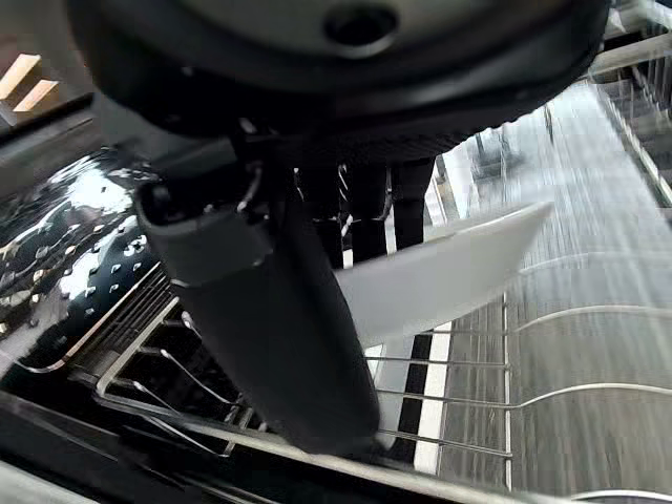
does point 281,263 exceed 3.2 inches in distance from the camera no
Which sits further from the lens, point 279,390 or point 383,303? point 383,303
Please estimate how far point 279,390 lies from point 263,285. Roughly is fine. 1 inch
Find the distance between point 356,417 and the camera. Roughly is fine. 3 inches
Which sits closer to the camera, point 263,285 or point 360,425, in this frame? point 263,285
